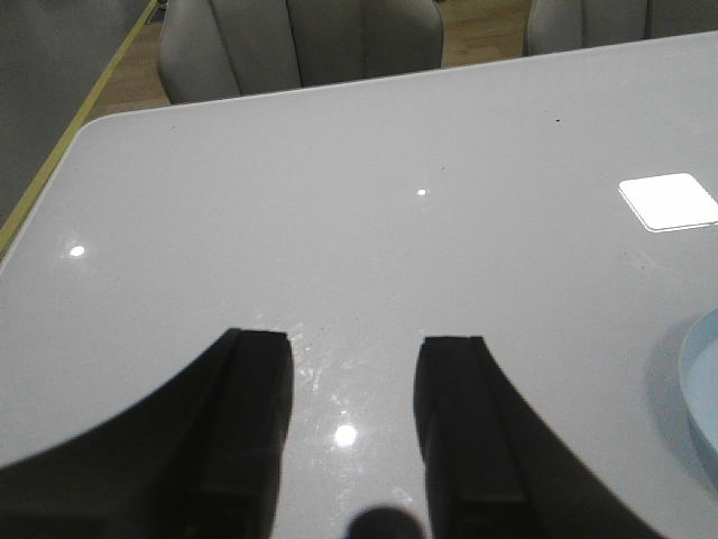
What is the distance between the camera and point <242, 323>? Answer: 47.8 cm
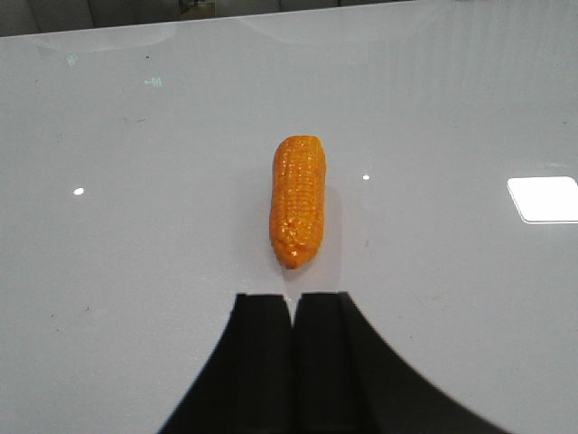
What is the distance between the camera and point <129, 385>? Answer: 25.8 cm
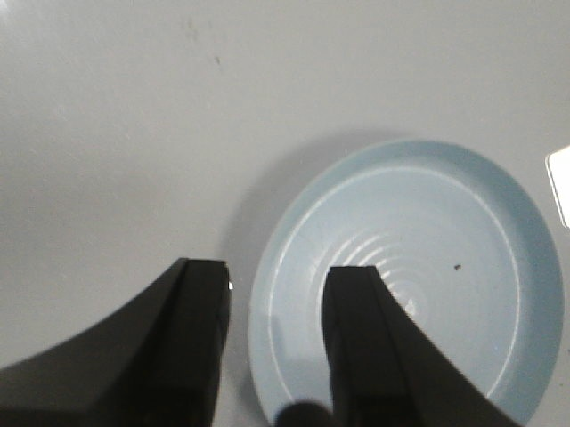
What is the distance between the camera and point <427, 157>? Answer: 24.1 cm
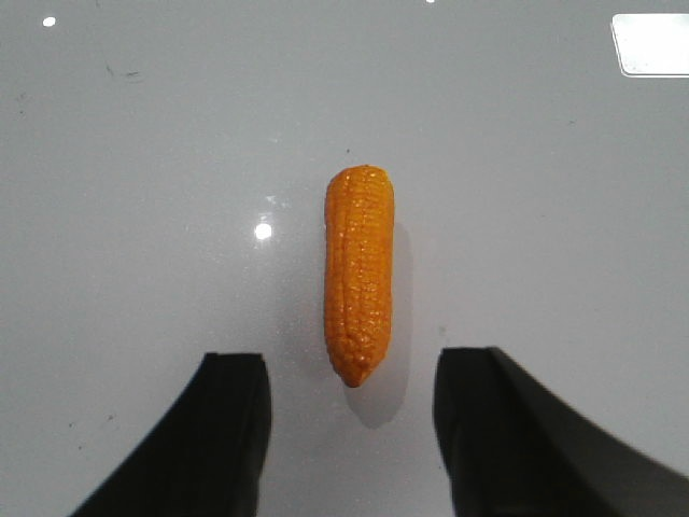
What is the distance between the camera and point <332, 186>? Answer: 33.4 cm
